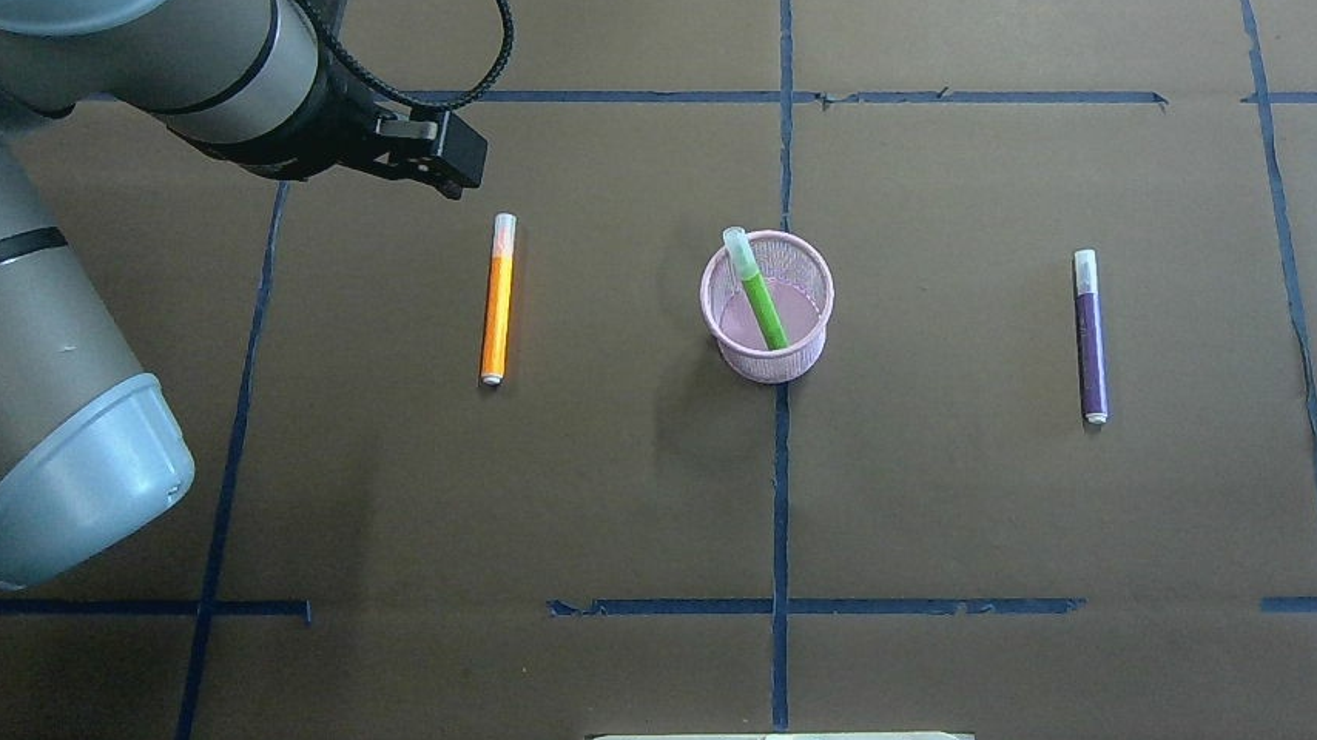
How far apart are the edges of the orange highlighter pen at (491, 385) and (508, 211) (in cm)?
13.7
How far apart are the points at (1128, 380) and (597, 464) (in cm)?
40.2
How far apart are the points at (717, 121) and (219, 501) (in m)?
0.466
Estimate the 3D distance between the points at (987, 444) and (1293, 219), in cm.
31.1
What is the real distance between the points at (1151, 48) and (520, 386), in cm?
58.7
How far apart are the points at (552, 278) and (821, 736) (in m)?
0.383
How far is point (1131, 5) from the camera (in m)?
0.931
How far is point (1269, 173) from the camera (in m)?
0.876
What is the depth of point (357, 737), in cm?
72.3
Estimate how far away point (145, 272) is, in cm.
83.8
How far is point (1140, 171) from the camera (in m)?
0.877
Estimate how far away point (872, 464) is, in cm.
79.3
